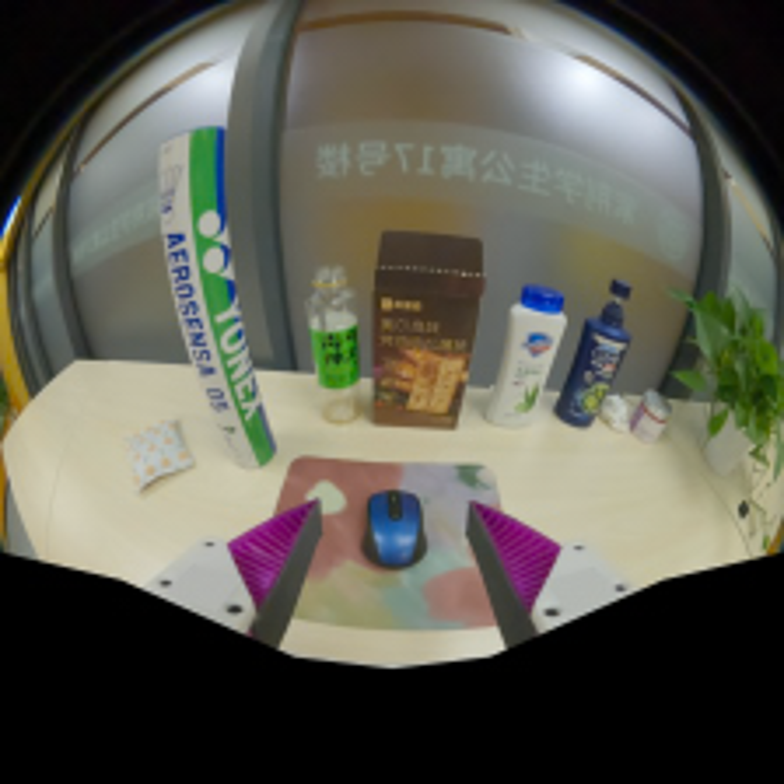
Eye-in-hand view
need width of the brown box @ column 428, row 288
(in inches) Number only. 4.3
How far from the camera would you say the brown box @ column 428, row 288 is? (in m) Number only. 0.308
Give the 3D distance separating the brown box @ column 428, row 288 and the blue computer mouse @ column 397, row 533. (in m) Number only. 0.245
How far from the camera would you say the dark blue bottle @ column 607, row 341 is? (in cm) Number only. 33.6
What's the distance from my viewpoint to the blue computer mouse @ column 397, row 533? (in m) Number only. 0.259
